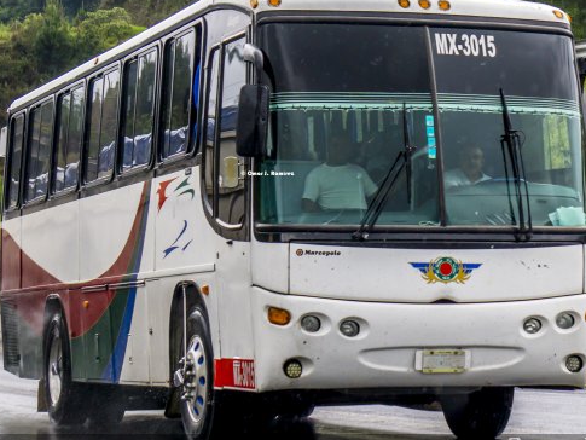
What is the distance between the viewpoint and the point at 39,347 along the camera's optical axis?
1720cm

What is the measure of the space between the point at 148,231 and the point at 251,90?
3.06 m

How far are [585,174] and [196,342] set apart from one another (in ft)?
10.0

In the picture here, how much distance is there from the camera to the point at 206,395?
459 inches

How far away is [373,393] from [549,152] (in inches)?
81.3

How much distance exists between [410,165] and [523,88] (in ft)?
3.63

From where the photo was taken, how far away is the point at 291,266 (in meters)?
10.6

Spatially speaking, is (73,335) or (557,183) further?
(73,335)

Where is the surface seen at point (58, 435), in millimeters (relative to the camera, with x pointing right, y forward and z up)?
(-2022, 14161, -1860)

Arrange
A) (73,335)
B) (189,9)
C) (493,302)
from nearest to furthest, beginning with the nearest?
(493,302)
(189,9)
(73,335)

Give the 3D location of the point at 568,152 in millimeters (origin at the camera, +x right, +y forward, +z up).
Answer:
(1920, 11365, 467)

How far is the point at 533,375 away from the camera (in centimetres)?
1094

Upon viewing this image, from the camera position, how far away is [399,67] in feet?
36.3

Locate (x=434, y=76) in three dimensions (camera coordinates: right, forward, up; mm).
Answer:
(959, 11080, 972)

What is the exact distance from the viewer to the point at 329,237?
1062cm

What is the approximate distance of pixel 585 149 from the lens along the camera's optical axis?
11.5 meters

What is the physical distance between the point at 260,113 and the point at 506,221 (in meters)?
1.82

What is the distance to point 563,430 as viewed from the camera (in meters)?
12.9

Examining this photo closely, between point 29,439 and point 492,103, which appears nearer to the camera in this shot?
point 492,103

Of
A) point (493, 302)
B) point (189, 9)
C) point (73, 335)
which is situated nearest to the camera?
point (493, 302)

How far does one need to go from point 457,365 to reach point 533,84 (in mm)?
2106

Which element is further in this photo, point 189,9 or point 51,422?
point 51,422

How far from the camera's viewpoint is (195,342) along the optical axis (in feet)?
39.3
